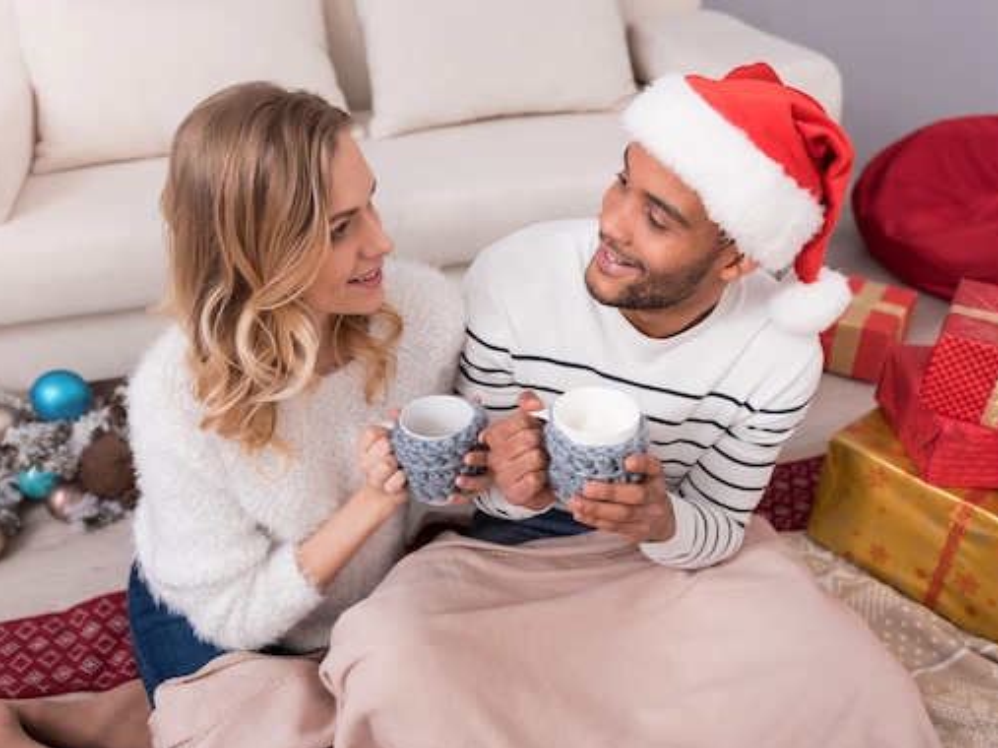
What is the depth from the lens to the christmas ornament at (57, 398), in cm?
184.0
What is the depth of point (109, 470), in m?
1.782
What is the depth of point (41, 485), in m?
1.779
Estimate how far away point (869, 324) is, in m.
2.256
